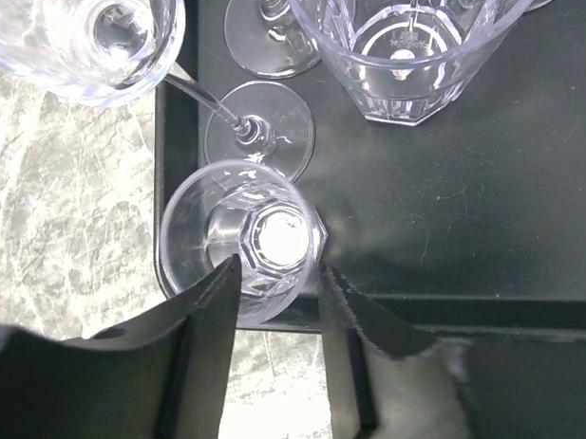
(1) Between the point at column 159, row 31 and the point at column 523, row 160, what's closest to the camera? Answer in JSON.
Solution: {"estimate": "point at column 159, row 31"}
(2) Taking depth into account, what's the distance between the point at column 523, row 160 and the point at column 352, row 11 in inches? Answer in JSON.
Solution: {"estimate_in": 4.7}
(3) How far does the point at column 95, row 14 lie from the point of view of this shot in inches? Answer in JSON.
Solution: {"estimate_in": 3.9}
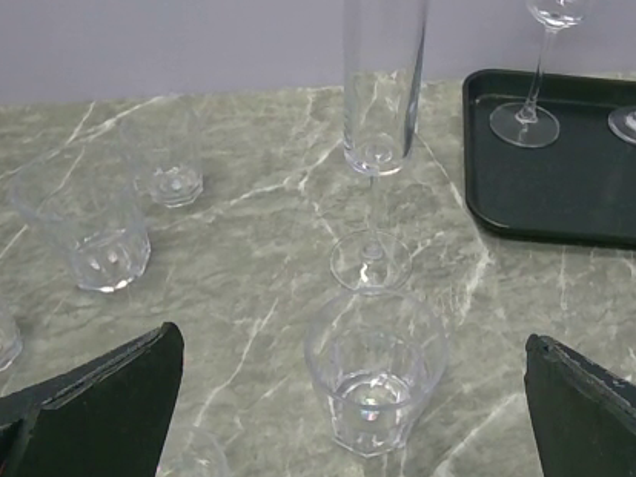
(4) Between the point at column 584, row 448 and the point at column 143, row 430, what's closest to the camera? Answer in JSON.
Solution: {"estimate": "point at column 584, row 448"}
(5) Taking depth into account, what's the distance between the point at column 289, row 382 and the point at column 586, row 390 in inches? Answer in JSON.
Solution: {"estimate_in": 13.6}
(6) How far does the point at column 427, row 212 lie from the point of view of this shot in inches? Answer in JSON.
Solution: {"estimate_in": 21.3}
